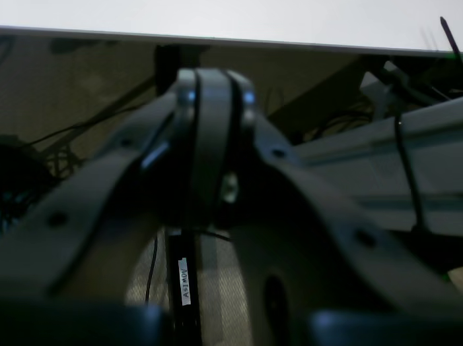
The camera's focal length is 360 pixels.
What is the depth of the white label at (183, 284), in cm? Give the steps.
Actual size ≈ 10.4 cm
Endpoints: (181, 259), (186, 304)
Apparent size = √((186 - 181)² + (304 - 259)²) = 45 px
Depth = focal length · actual size / apparent size = 360 · 10.4 / 45 = 83.2 cm
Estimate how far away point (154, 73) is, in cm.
98.0
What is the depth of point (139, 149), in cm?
8.6
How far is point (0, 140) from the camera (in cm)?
86.2
